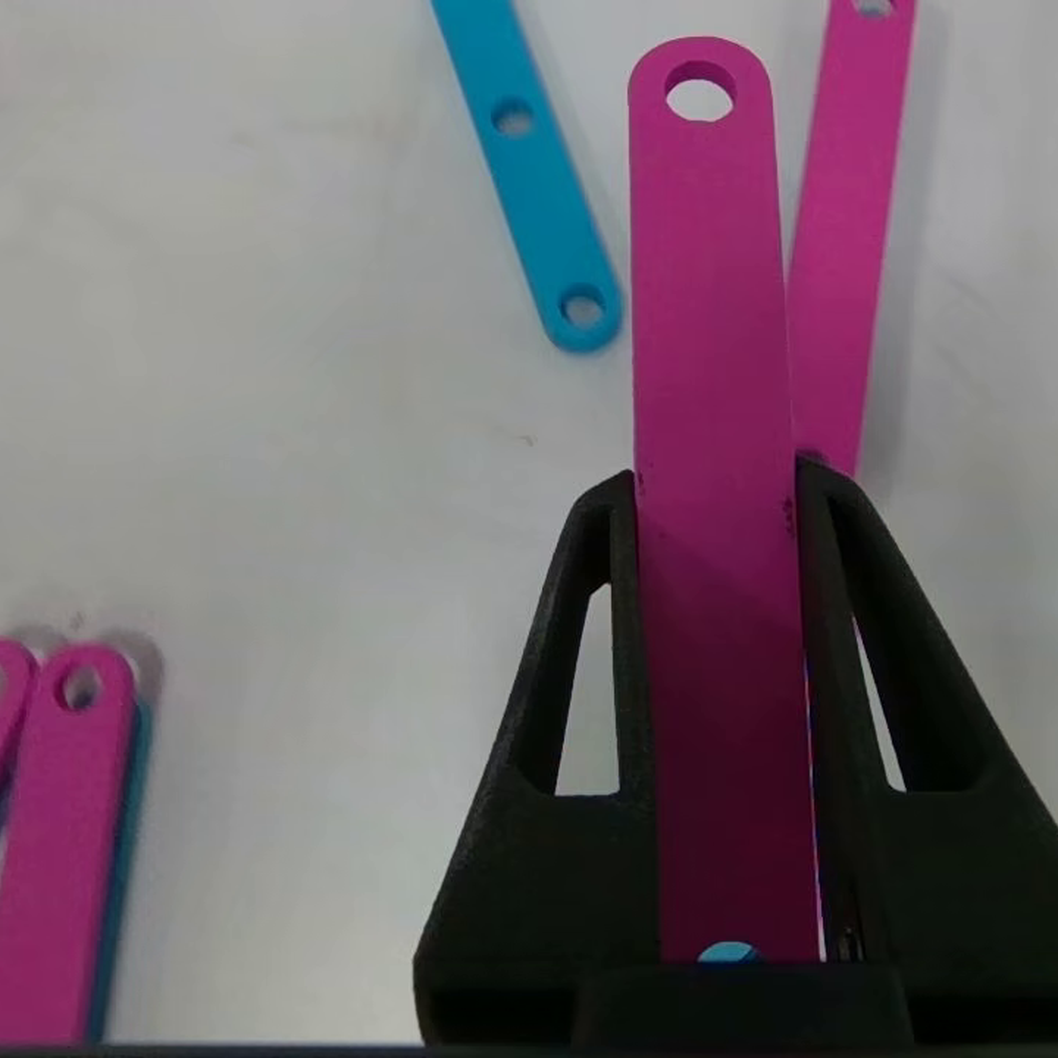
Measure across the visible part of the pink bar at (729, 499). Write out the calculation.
Physical span: about 1.9 cm
Opposite edges: (637, 504), (791, 496)
Span in pixels = sqrt((791 - 637)^2 + (504 - 496)^2) = 154 px
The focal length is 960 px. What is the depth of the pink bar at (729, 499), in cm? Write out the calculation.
Distance = focal length * physical span / span in pixels = 960 * 1.9 / 154 = 11.8 cm
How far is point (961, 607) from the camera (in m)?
0.197
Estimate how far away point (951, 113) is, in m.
0.222
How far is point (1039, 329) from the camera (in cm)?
21.0
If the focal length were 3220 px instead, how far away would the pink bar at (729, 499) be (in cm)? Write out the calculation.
Distance = focal length * physical span / span in pixels = 3220 * 1.9 / 154 = 39.7 cm
